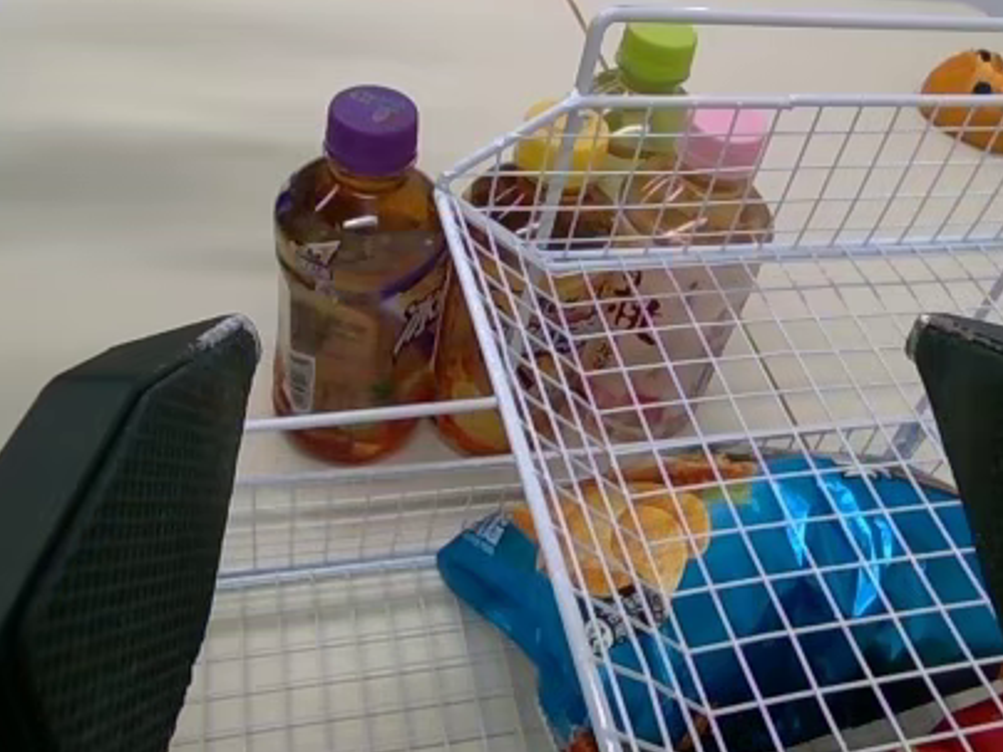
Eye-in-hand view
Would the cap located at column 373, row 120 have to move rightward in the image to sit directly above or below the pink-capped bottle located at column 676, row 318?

yes

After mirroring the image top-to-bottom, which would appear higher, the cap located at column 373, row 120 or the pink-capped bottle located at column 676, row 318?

the pink-capped bottle

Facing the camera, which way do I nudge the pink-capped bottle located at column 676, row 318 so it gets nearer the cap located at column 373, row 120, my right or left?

right

